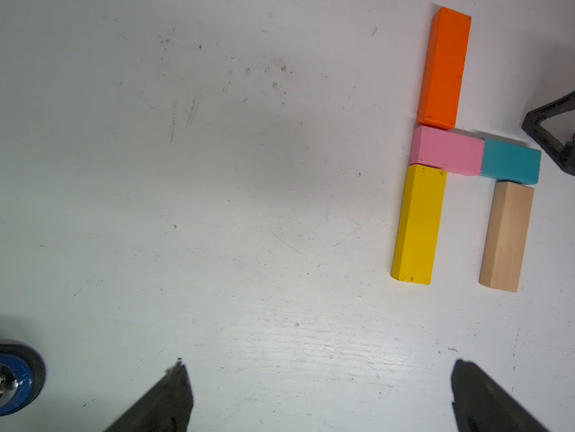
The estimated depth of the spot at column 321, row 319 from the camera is 0.234 metres.
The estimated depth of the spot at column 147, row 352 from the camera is 0.228 metres.
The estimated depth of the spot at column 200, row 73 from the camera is 0.221 metres.
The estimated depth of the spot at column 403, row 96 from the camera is 0.231 metres.
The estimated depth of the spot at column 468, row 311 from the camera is 0.242 metres.
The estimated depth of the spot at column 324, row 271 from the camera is 0.232 metres.
